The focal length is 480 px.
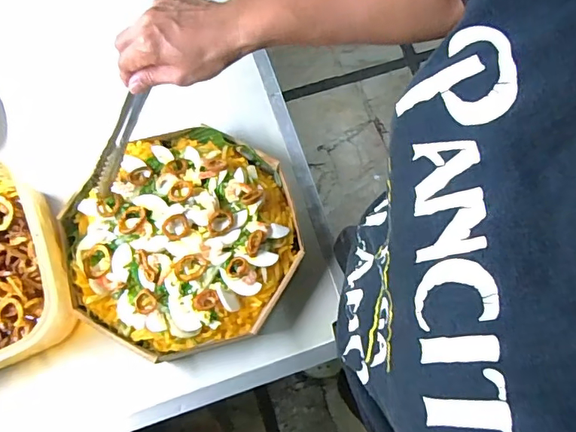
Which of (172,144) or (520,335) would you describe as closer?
(520,335)

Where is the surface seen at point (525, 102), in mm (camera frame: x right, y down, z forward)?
(101, -48, 204)

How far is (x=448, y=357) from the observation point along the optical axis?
0.206 metres

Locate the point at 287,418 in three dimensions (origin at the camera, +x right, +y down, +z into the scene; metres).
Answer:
(-0.002, 0.504, 1.197)

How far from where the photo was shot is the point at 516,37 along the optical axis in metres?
0.211

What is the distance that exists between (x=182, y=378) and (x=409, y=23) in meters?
0.425

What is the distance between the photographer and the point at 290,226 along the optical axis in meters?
0.549

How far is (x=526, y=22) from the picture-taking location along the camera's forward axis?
0.685 feet

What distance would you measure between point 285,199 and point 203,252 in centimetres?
11.7

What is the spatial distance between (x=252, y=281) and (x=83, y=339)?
0.211 m

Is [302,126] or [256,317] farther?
[302,126]

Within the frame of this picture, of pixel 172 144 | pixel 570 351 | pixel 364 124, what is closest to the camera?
pixel 570 351

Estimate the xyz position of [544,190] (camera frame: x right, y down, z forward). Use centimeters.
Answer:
(10.4, -1.1, 19.5)

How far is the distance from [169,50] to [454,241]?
28.9 centimetres

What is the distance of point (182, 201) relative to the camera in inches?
20.74

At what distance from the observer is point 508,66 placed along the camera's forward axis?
0.693 ft

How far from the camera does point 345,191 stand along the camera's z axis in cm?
133.5

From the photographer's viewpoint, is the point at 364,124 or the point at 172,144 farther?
the point at 364,124

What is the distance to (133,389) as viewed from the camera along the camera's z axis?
0.528 m

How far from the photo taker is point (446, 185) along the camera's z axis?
23.0 centimetres

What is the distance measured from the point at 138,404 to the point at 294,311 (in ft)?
0.648

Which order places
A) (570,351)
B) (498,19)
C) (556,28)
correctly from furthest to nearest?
(498,19) > (556,28) > (570,351)

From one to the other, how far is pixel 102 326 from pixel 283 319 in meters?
0.198
